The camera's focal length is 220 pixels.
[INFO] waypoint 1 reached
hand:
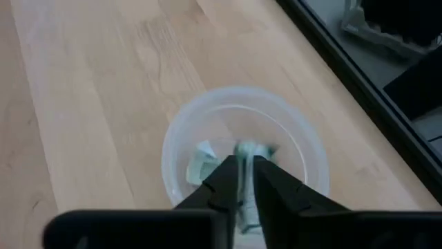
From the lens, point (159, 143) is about 18.6 centimetres away.
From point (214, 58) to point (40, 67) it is 15.9 centimetres.
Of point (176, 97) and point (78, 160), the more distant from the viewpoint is point (176, 97).
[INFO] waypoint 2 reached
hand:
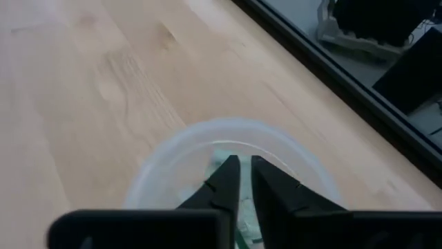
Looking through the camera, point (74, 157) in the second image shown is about 15.7 centimetres away.
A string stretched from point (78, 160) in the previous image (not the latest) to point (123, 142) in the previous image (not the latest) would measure 3.4 centimetres.
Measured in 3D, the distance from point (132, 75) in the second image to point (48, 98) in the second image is 6.8 centimetres.
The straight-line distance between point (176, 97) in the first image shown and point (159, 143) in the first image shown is 4.8 centimetres.
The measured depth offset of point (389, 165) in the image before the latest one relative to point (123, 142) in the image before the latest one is 4.4 centimetres.
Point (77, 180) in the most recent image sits 14.9 centimetres from the camera.
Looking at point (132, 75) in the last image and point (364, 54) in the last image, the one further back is point (364, 54) in the last image.
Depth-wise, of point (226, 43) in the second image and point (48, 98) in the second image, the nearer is point (48, 98) in the second image.
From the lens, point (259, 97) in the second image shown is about 21.8 centimetres away.
